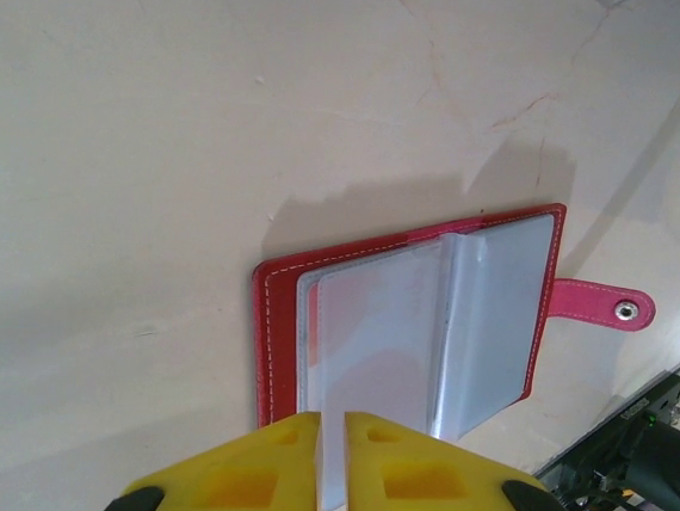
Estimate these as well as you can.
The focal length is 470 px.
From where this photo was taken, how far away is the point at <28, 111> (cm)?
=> 8.9cm
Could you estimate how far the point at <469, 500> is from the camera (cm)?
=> 6.1cm
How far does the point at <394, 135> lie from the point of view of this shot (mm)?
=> 149mm
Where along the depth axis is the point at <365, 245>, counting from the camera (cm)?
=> 15.2cm
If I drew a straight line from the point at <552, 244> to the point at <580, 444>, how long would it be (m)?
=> 0.208m
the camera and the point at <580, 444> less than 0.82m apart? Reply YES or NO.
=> YES
